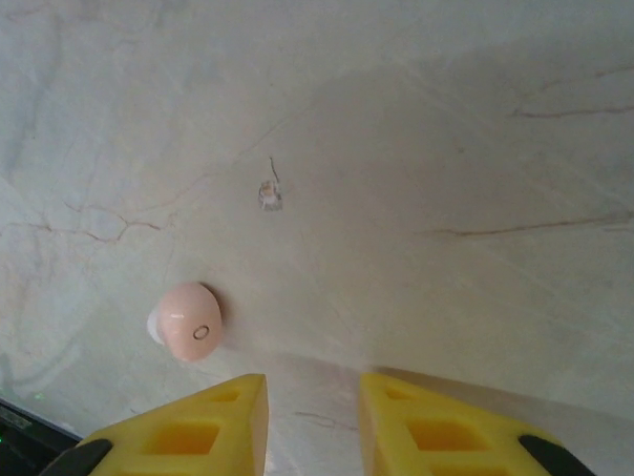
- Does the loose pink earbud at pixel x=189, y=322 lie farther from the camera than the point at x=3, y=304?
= no
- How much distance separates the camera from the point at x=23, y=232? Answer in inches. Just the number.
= 5.4
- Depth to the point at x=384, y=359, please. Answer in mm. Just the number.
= 91
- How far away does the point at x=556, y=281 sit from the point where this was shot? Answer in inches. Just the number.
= 2.5
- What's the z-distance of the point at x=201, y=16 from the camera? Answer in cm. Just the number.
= 6.7
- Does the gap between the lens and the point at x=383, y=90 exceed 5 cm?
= yes
